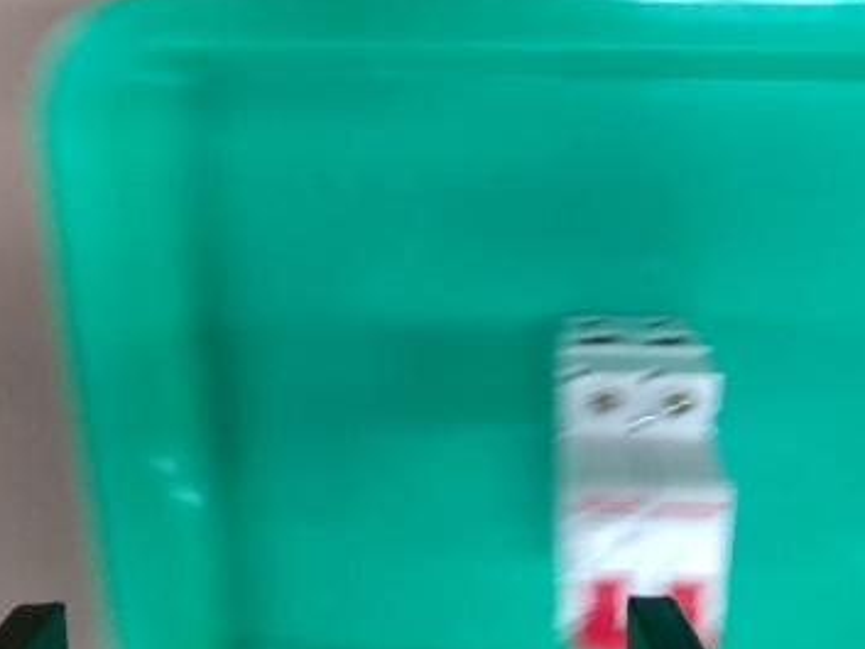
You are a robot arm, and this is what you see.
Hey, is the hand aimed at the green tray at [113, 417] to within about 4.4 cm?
nope
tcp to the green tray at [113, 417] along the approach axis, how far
10.4 cm
